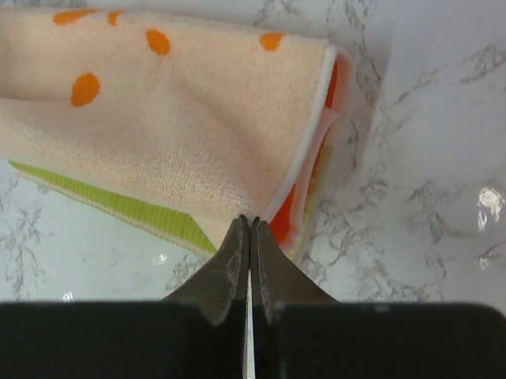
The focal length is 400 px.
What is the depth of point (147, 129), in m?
0.20
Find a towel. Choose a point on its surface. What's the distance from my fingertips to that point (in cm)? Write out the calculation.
Where the fingertips would meet: at (251, 229), depth ~ 14.9 cm
Towel: at (180, 124), depth ~ 19.1 cm
Ahead = object depth - fingertip depth = 19.1 - 14.9 = 4.2 cm
Right of the fingertips ~ -3.5 cm
Down from the fingertips ~ -4.4 cm
Distance = sqrt(ahead**2 + right**2 + down**2) = sqrt(4.2**2 + (-3.5)**2 + (-4.4)**2) = 7.0 cm
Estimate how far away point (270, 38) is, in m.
0.18
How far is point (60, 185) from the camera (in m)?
0.27
